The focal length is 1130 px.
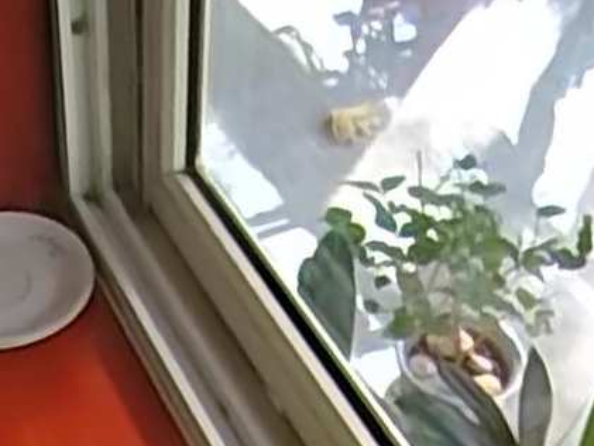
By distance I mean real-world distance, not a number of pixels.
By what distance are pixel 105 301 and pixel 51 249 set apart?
7.5 cm

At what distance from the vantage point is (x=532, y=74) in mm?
2790

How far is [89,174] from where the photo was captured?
90.9 centimetres

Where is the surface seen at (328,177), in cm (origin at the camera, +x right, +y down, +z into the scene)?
(6.1, -9.4, 236.5)

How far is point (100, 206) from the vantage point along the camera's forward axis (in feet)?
2.939

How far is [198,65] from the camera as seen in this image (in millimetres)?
860

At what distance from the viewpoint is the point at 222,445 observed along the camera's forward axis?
2.492ft

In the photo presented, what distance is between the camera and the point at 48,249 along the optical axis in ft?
2.794

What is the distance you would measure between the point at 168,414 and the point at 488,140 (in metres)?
1.746

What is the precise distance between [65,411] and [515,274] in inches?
37.57

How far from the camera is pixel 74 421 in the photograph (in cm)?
71.5

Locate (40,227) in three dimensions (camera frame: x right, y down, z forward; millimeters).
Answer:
(-198, 3, 853)

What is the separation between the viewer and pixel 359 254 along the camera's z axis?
1520 millimetres

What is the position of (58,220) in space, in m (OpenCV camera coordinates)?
(-0.184, -0.002, 0.858)

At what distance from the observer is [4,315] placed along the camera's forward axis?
31.16 inches
